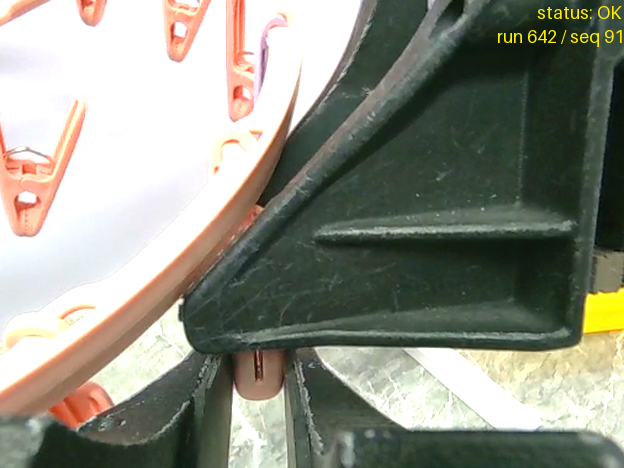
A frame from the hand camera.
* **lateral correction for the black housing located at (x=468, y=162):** right
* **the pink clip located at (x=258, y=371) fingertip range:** 0.046 m
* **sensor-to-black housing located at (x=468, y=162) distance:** 0.096 m
